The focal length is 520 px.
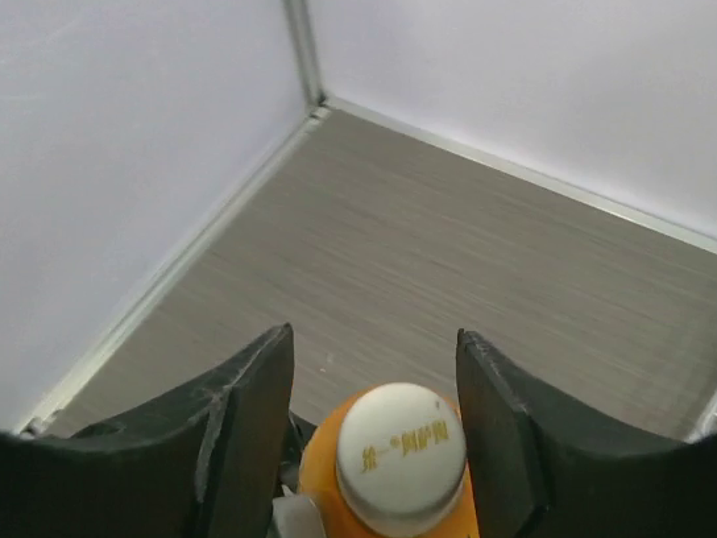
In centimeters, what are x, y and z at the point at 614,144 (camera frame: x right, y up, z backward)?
(33.2, 16.1, -65.5)

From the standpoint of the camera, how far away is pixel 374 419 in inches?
4.66

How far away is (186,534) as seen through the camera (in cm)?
7.4

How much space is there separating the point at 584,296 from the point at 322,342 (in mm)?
330

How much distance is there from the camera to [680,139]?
599mm

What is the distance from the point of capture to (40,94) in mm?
526

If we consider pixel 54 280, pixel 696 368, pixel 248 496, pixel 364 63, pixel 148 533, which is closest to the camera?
pixel 148 533

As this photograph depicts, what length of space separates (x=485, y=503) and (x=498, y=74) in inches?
26.25

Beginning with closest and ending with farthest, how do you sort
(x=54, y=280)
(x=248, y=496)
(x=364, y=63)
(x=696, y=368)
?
(x=248, y=496)
(x=696, y=368)
(x=54, y=280)
(x=364, y=63)

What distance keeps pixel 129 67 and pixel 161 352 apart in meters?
0.337

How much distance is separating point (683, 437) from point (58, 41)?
759 mm

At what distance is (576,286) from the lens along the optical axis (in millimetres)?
637

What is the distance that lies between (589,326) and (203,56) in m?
0.594

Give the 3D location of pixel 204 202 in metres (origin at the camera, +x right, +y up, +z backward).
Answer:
(-0.233, 0.101, -0.799)

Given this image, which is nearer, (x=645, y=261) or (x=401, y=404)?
(x=401, y=404)

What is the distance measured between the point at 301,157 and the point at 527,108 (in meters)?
0.341

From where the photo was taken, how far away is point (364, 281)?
67.4 centimetres

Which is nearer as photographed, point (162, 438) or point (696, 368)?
point (162, 438)

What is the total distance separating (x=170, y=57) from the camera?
638 millimetres

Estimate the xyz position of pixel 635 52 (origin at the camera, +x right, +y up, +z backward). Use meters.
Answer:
(0.306, 0.239, -0.557)

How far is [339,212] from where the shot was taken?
73.9 cm

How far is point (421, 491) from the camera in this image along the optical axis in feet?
0.356
